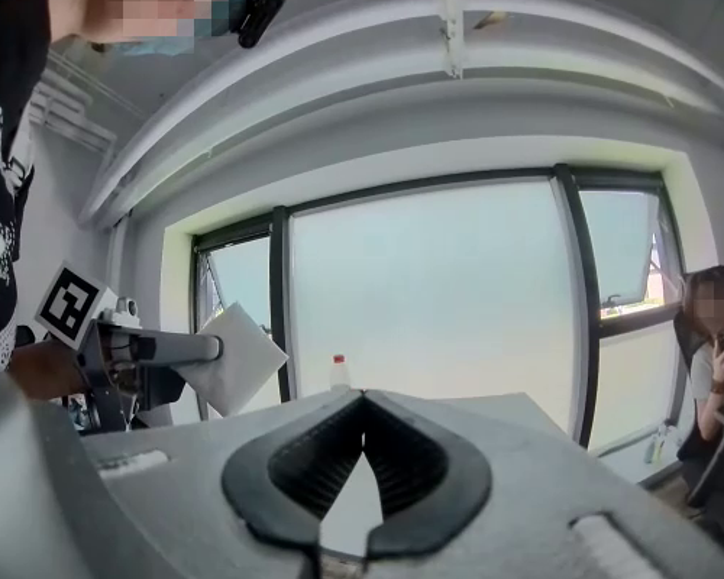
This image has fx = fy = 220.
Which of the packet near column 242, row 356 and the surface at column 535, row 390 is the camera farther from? The surface at column 535, row 390
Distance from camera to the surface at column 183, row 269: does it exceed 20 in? Yes
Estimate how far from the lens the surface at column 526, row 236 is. 38.1 in
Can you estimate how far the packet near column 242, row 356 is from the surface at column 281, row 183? 41.0 in
